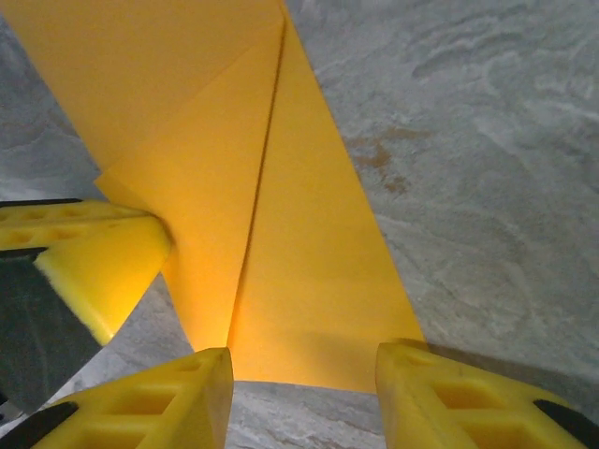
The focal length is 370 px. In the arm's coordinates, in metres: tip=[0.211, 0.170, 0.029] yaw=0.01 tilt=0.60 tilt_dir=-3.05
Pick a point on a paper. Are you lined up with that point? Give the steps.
Paper: at (192, 97)
Spot straight below the gripper: (337, 323)
Gap right in the image ~ -0.044 m
Gap up in the image ~ 0.060 m
Image right, in the arm's axes = (cos(yaw), sin(yaw)) = (cos(0.01), sin(0.01)) = (1.000, 0.010)
Image up, in the arm's axes = (-sin(yaw), cos(yaw)) = (-0.010, 1.000)
Move = gap right * image right + gap up * image up = -0.044 * (1.000, 0.010) + 0.060 * (-0.010, 1.000) = (-0.045, 0.060) m
New position = tip + move = (0.211, 0.170) + (-0.045, 0.060) = (0.166, 0.230) m
Distance to move = sqrt((-0.045)**2 + 0.060**2) = 0.075 m
Lined up (within 0.02 m)? 0.075 >= 0.02, so no
